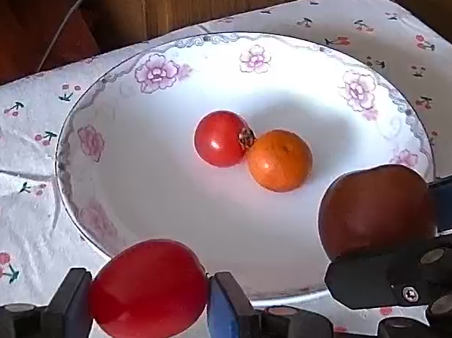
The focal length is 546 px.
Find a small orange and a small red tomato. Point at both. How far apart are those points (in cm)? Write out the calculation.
Small orange: at (280, 161), depth ≈ 25.3 cm
Small red tomato: at (222, 140), depth ≈ 26.8 cm
Difference in the image plane ≈ 2.8 cm
Depth difference = 26.8 - 25.3 = 1.5 cm
Distance = sqrt(difference in the image plane^2 + depth difference^2) = sqrt(2.8^2 + 1.5^2) = 3.2 cm
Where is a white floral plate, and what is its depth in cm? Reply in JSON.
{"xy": [147, 205], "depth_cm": 26.5}
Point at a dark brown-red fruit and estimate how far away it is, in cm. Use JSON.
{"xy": [375, 209], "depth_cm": 16.2}
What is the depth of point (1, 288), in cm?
24.5
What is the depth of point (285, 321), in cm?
10.6
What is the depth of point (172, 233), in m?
0.252
